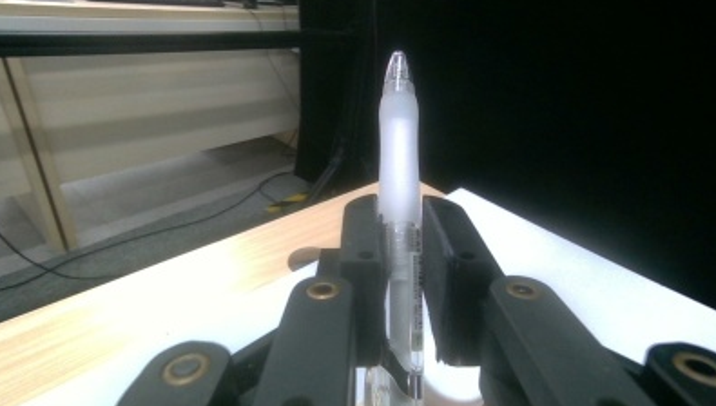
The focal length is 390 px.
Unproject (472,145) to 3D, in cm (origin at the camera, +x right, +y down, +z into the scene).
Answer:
(28.8, -14.4, 98.8)

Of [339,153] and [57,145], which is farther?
[339,153]

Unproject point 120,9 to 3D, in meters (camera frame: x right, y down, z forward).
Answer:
(-0.666, -0.541, 1.106)

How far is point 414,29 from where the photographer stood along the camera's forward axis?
1.090 metres

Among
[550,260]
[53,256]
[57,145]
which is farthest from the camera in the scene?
[53,256]

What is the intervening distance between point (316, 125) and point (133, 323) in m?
1.365

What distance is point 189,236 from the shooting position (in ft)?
4.856

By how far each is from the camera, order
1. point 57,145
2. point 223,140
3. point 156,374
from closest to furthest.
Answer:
point 156,374
point 57,145
point 223,140

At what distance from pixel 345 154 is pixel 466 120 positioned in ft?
2.100

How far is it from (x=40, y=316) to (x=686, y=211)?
0.887 m

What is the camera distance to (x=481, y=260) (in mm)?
75

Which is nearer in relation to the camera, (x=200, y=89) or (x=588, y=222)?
(x=588, y=222)

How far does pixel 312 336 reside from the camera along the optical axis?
0.059 metres

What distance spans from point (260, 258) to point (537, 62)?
0.704m

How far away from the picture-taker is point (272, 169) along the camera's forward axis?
78.70 inches

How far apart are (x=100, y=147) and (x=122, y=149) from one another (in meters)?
0.068

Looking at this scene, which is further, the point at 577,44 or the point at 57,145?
the point at 57,145

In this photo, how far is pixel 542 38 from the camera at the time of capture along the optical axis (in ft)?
2.565

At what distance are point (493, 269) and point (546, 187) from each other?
85.4 centimetres

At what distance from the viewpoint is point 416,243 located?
0.090 meters

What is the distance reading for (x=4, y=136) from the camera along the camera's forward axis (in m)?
1.049

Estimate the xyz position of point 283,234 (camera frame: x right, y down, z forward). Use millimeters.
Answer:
(-83, 36, 441)

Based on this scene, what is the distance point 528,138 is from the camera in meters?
0.851
